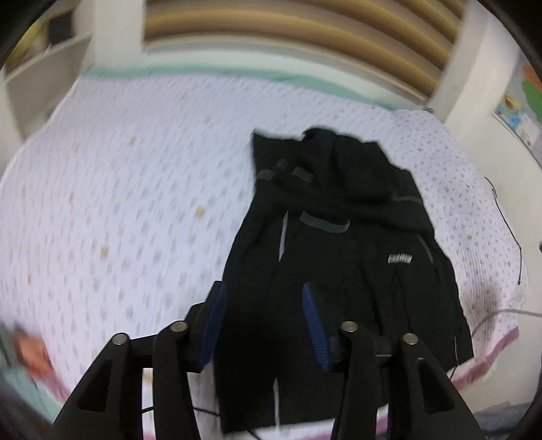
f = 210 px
[request] Which object lies further away from the lens, the point at 165,129 or the black jacket near 339,244?
(A) the point at 165,129 (B) the black jacket near 339,244
[reply] A
[request] Depth check: is the point at 356,243 in front of the point at 161,96 from the camera's point of view?
(A) No (B) Yes
[reply] B
[request] Which is closer: the point at 374,213, the point at 269,287?
(A) the point at 269,287 (B) the point at 374,213
[reply] A
[request] Estimate how far from the lens the point at 197,129 is.
(A) 47.2 centimeters (B) 105.9 centimeters (C) 70.7 centimeters
[reply] A
[request] Report the point-to-point distance between the point at 181,70 and the black jacket near 339,244.
(A) 156.5 centimeters (B) 88.1 centimeters (C) 493.7 centimeters (D) 278.0 centimeters
[reply] B
